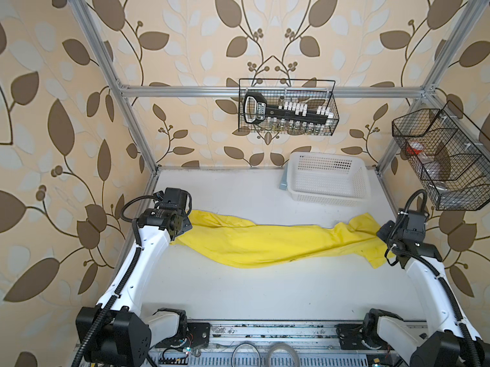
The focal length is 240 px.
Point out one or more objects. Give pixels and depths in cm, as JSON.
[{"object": "white plastic perforated basket", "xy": [338, 180], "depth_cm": 118.0}, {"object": "black tool with white sockets", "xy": [256, 111], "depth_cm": 87.2}]
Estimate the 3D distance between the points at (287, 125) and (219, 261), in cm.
55.8
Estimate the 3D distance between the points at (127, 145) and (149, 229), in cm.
67.8
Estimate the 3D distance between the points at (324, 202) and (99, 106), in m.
0.95
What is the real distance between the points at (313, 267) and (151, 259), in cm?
57.3
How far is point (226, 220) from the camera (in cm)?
100.3
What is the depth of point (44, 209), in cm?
62.6
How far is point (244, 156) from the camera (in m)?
1.21
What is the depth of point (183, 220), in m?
0.74
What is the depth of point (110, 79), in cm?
88.4
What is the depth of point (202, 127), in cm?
107.8
